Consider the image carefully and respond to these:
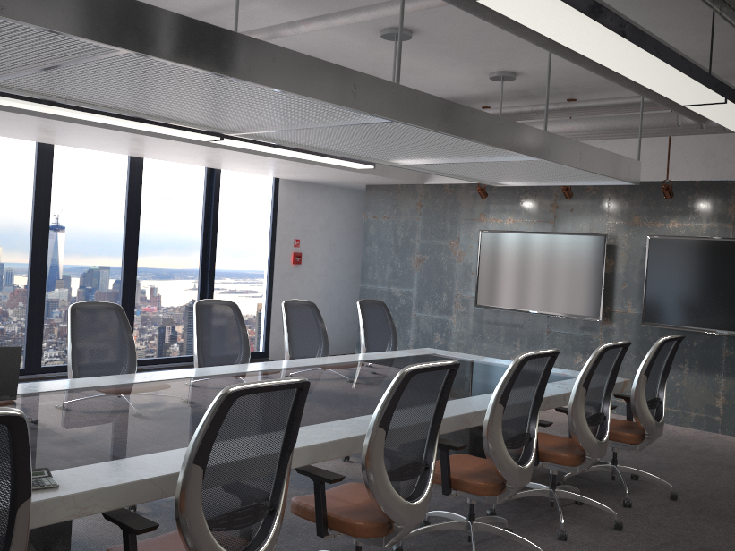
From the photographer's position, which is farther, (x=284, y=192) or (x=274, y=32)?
(x=284, y=192)

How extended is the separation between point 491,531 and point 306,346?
2606 millimetres

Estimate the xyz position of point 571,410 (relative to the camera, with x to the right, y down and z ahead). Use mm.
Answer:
(1204, 795, 4766)

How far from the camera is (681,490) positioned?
19.5ft

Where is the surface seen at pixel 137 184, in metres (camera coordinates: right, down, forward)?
(-2.74, -1.08, 9.34)

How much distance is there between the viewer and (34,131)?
725cm

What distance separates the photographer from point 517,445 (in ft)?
13.7

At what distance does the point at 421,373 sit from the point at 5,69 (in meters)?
2.26

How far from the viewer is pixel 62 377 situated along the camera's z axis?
869 centimetres

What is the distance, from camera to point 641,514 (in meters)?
5.28

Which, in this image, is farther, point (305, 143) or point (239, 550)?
point (305, 143)

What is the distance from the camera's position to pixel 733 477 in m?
6.43

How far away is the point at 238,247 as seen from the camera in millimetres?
10564

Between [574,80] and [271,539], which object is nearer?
[271,539]

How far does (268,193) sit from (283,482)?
27.3 ft

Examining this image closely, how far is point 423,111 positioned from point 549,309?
5333mm

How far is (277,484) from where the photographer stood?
289 centimetres

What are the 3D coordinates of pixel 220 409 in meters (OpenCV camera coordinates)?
(-0.47, 0.43, 2.53)

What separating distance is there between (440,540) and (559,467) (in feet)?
3.13

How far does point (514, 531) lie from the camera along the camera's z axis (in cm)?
478

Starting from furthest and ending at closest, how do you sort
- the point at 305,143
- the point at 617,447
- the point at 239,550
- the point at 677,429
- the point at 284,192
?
the point at 284,192, the point at 677,429, the point at 617,447, the point at 305,143, the point at 239,550

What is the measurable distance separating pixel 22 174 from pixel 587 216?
6192mm

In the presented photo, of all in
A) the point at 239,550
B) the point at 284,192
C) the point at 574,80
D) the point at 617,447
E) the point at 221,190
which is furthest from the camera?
the point at 284,192
